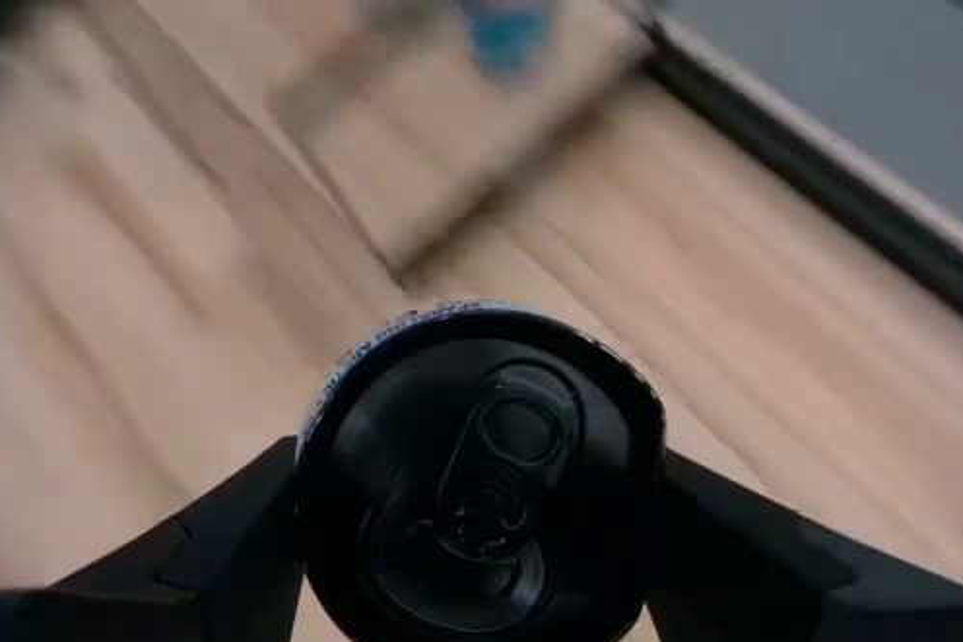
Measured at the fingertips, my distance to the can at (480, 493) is 2 centimeters.
